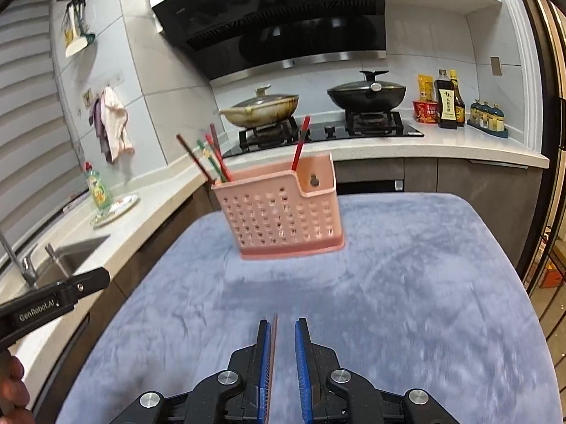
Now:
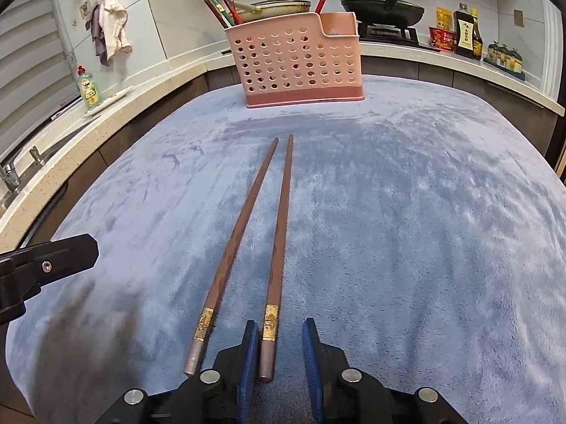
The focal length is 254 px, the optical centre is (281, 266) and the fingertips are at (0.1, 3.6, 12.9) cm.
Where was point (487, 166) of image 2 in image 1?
[442, 330]
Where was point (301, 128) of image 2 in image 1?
[285, 303]
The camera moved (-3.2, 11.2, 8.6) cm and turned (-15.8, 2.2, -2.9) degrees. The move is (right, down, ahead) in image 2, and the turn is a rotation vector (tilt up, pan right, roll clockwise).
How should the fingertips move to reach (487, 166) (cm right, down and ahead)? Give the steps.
Same point in image 1: (442, 330)
Lens distortion: too large to triangulate
Depth by eye ≈ 17.5 cm
Right of the camera ≈ 20.6 cm
Down from the camera ≈ -10.0 cm
From the fingertips = (right, down, depth) − fingertips = (20.6, -10.0, 17.5) − (0.1, 3.6, 12.9) = (20.5, -13.6, 4.6) cm
Is that point where the fingertips would close? no
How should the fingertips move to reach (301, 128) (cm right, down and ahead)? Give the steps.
Same point in image 1: (285, 303)
Lens distortion: too large to triangulate
Depth by eye ≈ 25.6 cm
Right of the camera ≈ 2.3 cm
Down from the camera ≈ -15.6 cm
From the fingertips = (right, down, depth) − fingertips = (2.3, -15.6, 25.6) − (0.1, 3.6, 12.9) = (2.2, -19.2, 12.7) cm
Is that point where the fingertips would close? no
